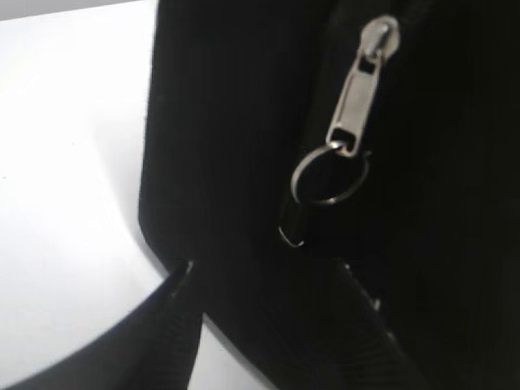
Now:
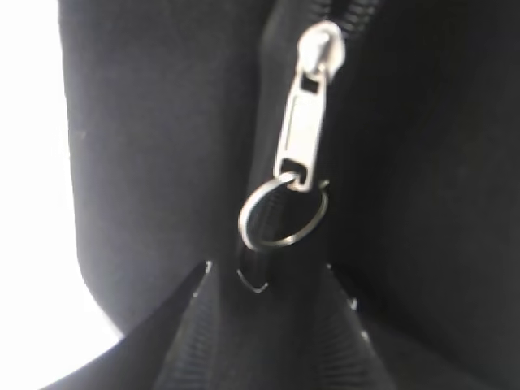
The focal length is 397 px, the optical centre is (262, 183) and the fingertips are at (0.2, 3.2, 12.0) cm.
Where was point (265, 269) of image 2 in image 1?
[304, 228]
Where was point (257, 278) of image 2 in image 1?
[294, 236]
